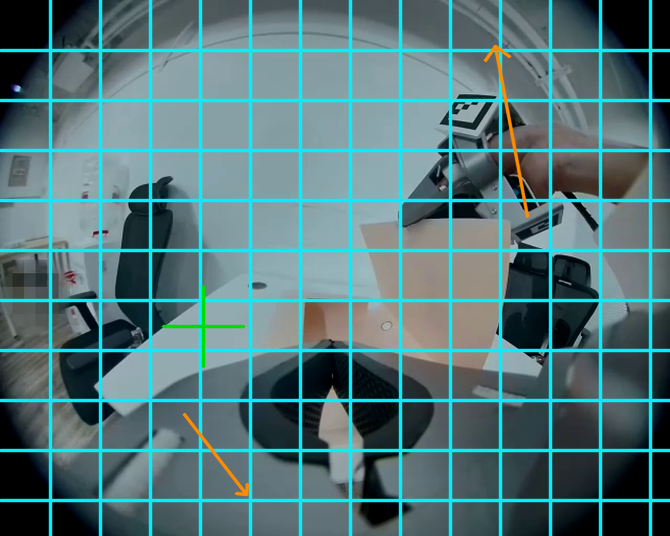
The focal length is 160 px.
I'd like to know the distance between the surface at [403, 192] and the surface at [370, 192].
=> 6.1 inches
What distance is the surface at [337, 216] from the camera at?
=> 24.6 inches
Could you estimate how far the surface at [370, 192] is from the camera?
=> 24.1 inches
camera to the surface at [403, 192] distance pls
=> 24.6 inches
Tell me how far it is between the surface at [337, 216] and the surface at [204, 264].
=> 25.2 inches
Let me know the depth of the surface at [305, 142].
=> 21.4 inches
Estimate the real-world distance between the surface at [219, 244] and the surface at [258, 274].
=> 8.8 inches
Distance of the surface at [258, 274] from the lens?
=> 24.8 inches
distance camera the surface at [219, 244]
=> 23.5 inches
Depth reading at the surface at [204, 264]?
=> 23.8 inches
